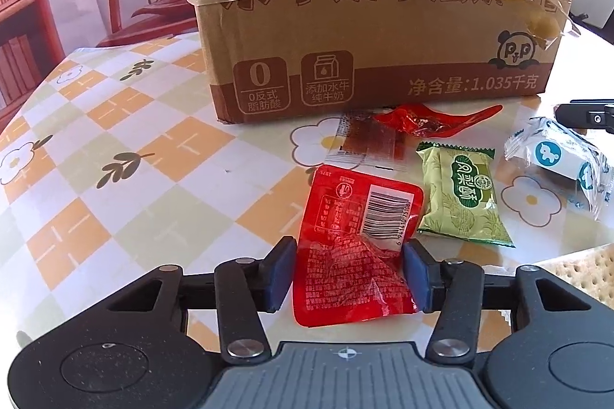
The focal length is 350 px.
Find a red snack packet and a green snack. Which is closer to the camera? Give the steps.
Red snack packet: pixel (358, 219), depth ≈ 15.1 cm
Green snack: pixel (461, 209), depth ≈ 17.3 cm
Comparison: 15.1 < 17.3
Closer to the camera: red snack packet
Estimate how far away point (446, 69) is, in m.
0.248
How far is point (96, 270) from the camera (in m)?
0.151
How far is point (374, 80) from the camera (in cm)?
24.3
